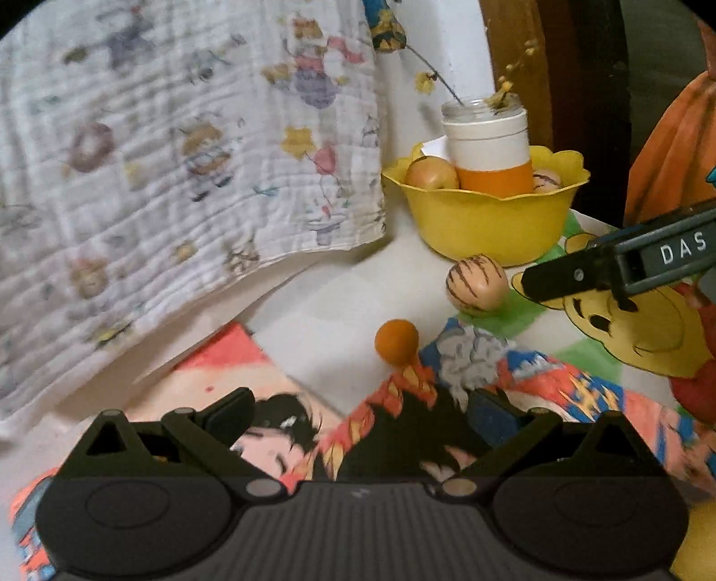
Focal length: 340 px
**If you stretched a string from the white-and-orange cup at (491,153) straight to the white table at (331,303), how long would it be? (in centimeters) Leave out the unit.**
21.4

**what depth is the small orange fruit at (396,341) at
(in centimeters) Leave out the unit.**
24.5

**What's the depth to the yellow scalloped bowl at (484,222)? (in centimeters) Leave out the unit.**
27.0

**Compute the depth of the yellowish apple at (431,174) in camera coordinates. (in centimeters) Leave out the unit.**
30.6

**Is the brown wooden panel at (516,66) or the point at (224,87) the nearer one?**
point at (224,87)

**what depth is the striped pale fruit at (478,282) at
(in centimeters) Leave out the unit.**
25.4

